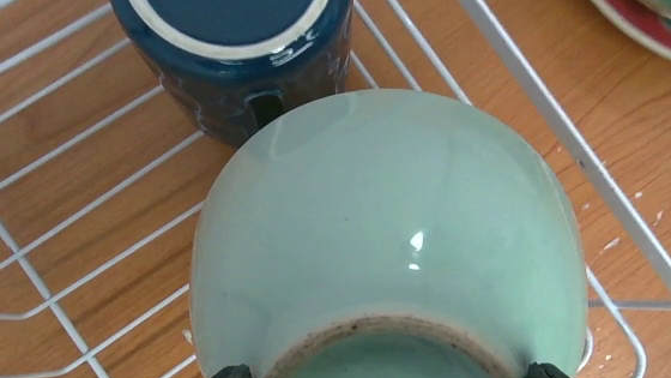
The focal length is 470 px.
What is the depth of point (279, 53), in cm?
15.8
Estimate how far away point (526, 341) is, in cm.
9.7
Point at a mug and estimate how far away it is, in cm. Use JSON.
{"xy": [237, 17], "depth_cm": 15.7}
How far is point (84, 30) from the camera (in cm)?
25.7
